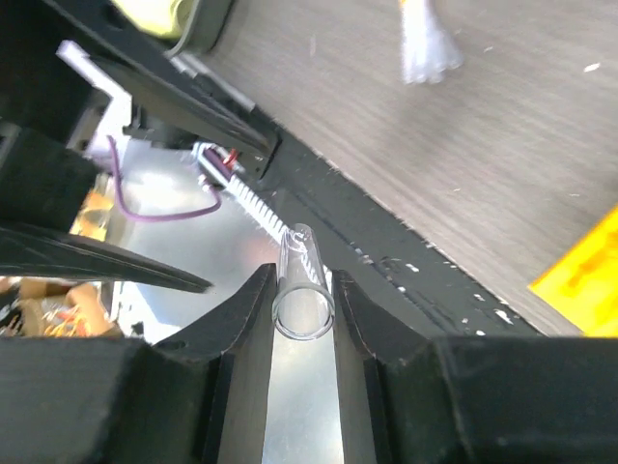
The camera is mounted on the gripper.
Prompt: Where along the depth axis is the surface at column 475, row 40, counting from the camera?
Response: Roughly 33.3 centimetres.

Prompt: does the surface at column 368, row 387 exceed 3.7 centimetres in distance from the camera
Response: yes

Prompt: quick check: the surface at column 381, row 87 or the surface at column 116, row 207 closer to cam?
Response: The surface at column 381, row 87 is closest.

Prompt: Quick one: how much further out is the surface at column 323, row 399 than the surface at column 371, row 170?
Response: I'd say 7.3 centimetres.

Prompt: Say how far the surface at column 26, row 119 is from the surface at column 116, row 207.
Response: approx 71.8 centimetres

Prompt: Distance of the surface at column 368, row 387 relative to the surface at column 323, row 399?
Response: Looks like 47.1 centimetres.

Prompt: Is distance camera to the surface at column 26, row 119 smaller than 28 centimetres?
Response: yes

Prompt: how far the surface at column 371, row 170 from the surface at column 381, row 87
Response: Approximately 8.6 centimetres.

